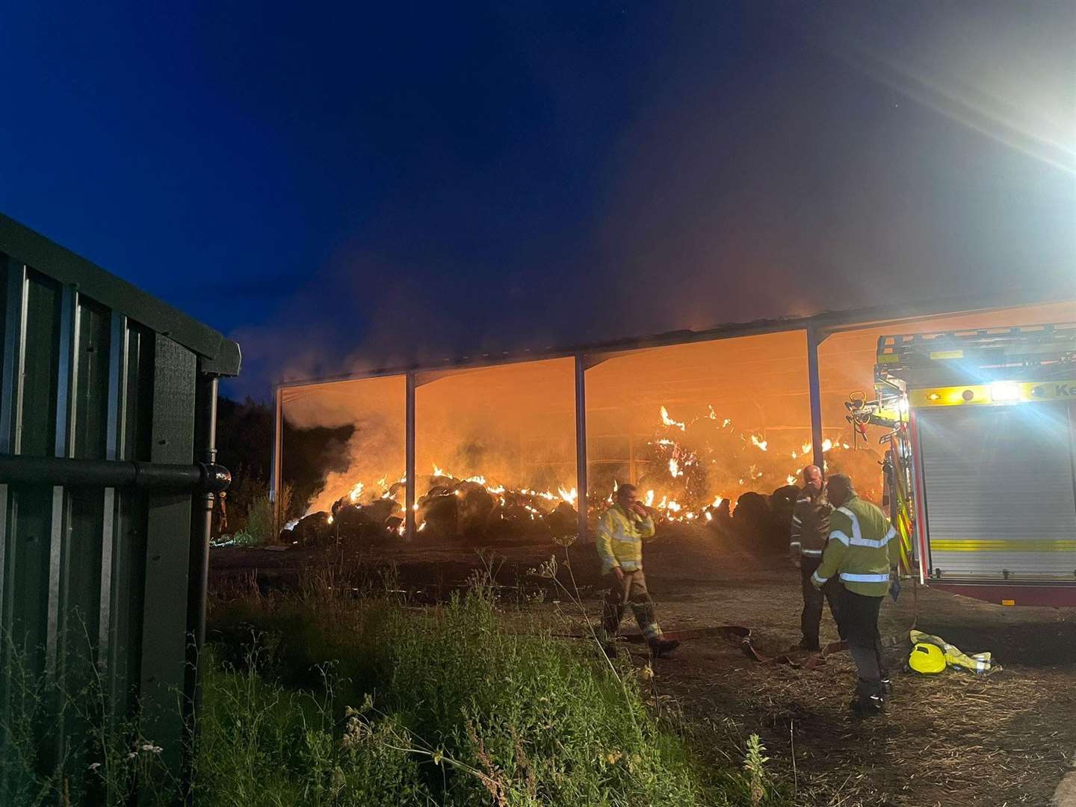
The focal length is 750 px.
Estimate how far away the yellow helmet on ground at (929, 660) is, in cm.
593.8
